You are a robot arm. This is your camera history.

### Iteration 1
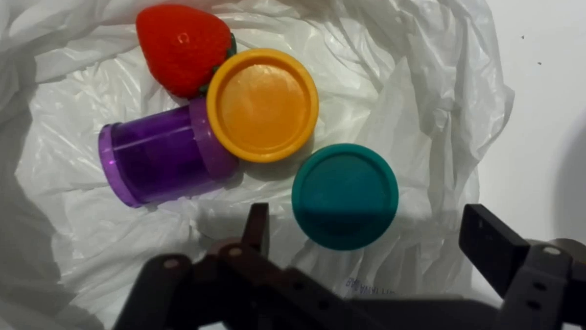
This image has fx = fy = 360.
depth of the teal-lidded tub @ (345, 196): 17.3cm
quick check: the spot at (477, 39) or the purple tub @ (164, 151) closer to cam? the spot at (477, 39)
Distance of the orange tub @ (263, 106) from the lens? 16.8cm

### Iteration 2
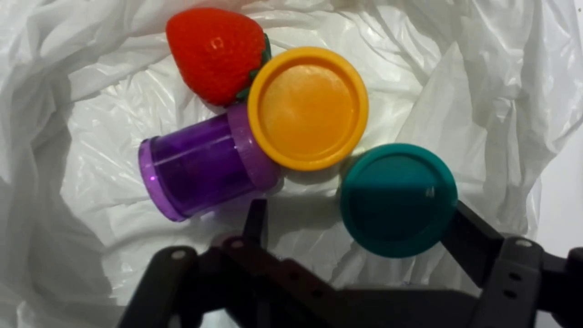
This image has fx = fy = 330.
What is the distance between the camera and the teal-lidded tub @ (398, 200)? 15.1cm

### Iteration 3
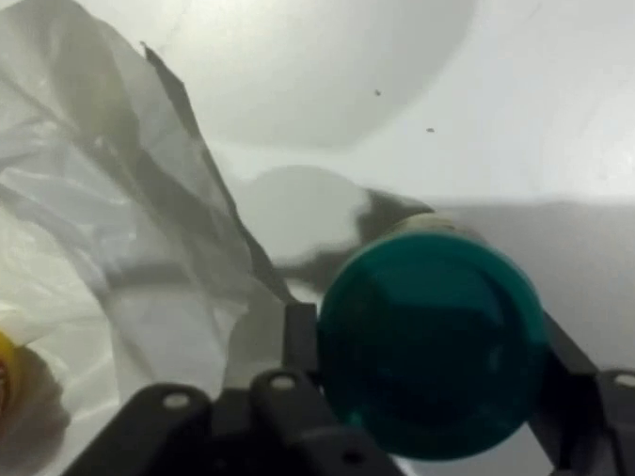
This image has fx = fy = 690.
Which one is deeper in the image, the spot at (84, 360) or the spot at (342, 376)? the spot at (84, 360)

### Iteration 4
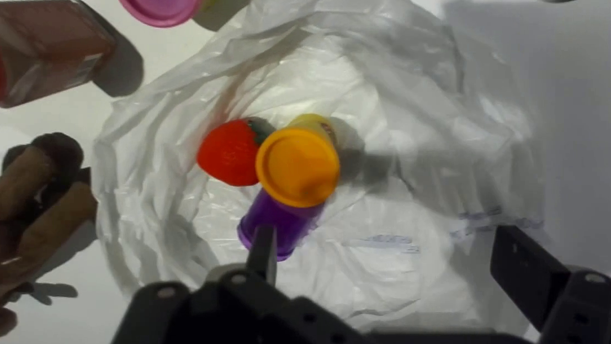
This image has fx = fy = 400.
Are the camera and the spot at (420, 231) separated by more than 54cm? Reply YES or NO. NO
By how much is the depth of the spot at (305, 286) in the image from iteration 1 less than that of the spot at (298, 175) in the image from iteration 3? 12.7cm
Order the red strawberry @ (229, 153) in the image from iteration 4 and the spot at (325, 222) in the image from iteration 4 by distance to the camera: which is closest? the red strawberry @ (229, 153) in the image from iteration 4
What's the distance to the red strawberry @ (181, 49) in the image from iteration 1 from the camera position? 17.4cm
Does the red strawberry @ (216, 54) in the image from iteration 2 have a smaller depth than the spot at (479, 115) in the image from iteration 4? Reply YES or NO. YES
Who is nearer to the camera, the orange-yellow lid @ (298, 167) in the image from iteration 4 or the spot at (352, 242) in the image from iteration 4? the orange-yellow lid @ (298, 167) in the image from iteration 4
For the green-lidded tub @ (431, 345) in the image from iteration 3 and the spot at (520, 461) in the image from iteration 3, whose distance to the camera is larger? the spot at (520, 461) in the image from iteration 3
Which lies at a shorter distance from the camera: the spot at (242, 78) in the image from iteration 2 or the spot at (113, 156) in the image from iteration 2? the spot at (242, 78) in the image from iteration 2
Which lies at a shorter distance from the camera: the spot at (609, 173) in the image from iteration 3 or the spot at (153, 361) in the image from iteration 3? the spot at (153, 361) in the image from iteration 3
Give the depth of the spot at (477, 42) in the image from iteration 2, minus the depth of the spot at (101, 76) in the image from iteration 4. -15.8cm
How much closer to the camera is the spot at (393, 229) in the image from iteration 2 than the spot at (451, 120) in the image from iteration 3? 5.9cm
